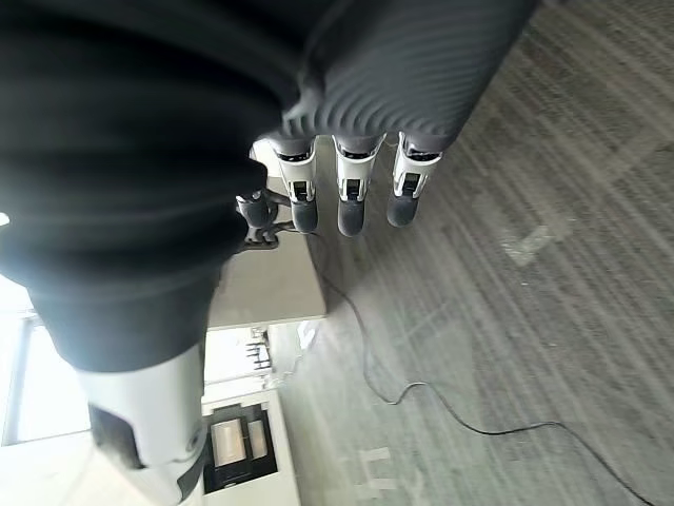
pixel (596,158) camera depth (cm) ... 61.1
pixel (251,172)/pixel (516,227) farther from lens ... pixel (516,227)
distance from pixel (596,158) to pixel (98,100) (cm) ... 80.7
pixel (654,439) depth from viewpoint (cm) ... 55.4
